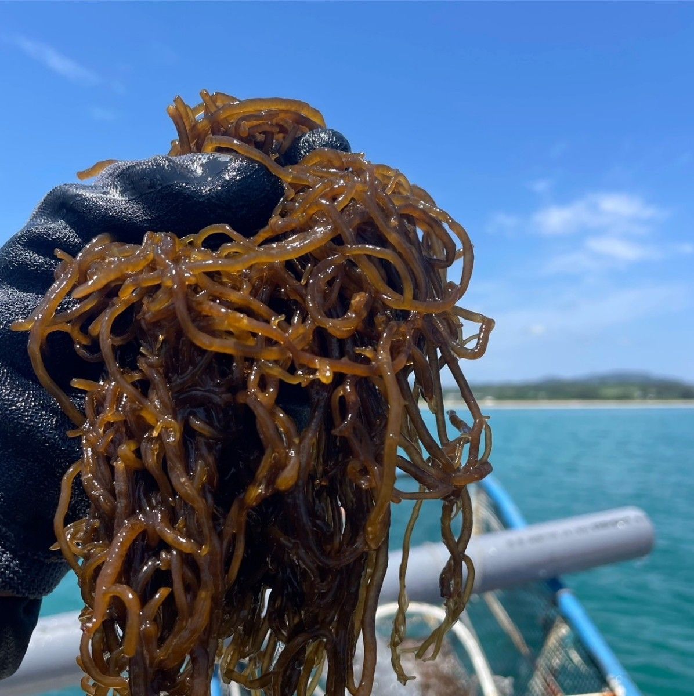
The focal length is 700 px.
To pick up the gray plastic pipe at pixel x=530, y=553, how wide is it across (metres)? Roughly is fine. Number only. 0.08
